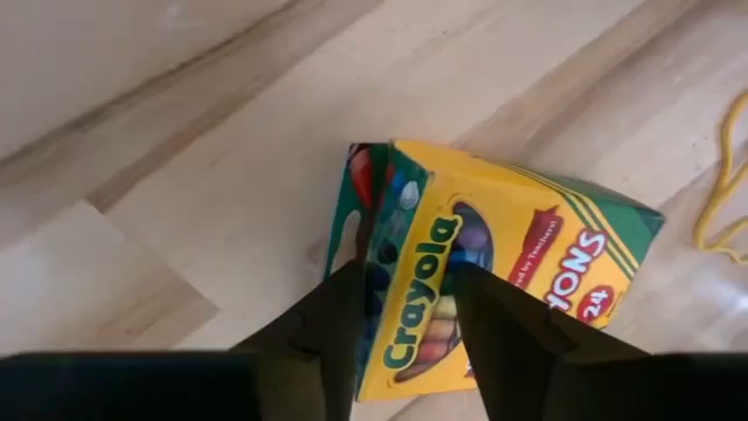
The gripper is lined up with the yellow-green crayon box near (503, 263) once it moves 2.4 cm right and 0.8 cm up.
